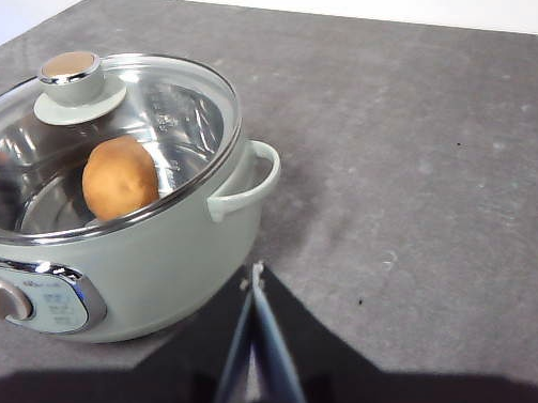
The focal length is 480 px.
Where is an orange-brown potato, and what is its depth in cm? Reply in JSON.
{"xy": [119, 175], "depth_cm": 39.4}
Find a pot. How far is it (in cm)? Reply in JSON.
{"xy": [133, 262], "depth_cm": 32.5}
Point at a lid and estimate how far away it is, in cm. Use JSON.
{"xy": [86, 143], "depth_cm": 45.8}
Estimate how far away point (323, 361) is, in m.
0.082
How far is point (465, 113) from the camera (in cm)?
56.8
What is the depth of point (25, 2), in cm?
118.9
